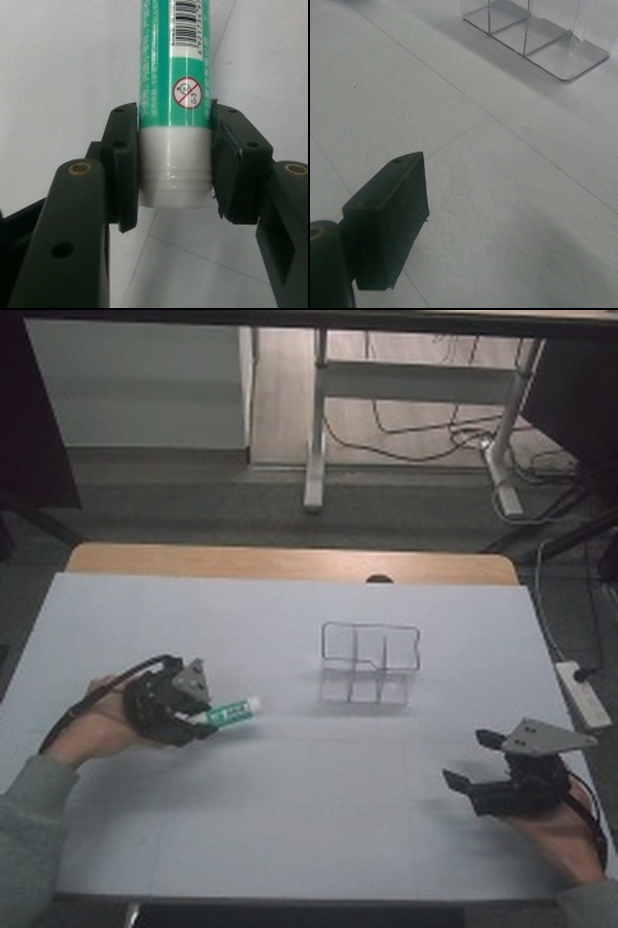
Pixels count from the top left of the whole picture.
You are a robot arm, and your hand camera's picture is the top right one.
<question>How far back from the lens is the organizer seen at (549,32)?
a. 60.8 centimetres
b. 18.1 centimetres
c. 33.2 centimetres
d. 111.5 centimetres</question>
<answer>b</answer>
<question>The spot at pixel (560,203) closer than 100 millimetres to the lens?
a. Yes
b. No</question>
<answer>b</answer>
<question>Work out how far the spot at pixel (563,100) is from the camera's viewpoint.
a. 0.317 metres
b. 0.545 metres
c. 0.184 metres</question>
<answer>c</answer>
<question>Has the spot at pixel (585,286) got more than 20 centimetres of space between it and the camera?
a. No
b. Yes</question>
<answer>a</answer>
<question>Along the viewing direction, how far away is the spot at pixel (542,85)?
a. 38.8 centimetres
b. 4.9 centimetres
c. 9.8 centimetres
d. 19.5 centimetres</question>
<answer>d</answer>
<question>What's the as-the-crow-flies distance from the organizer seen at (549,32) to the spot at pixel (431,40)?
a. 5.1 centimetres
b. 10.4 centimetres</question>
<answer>b</answer>
